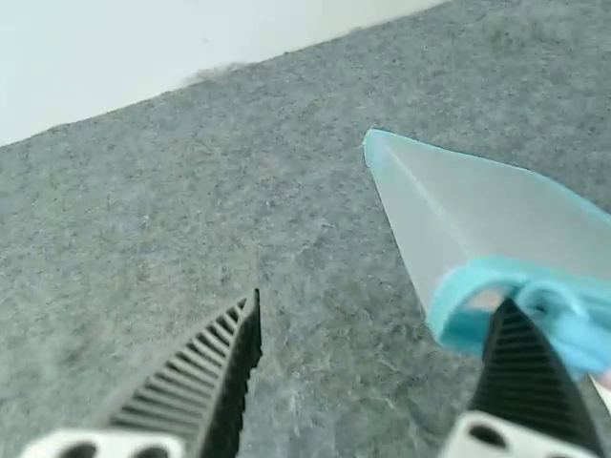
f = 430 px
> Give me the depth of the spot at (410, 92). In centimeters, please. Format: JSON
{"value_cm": 31.8}
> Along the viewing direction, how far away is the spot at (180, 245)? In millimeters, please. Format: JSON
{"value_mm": 290}
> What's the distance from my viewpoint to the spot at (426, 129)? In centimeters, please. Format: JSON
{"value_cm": 30.0}
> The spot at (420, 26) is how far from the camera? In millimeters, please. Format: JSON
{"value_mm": 346}
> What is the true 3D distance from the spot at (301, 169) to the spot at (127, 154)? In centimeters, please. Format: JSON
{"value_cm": 14.0}
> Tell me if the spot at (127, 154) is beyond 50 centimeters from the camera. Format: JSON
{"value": false}
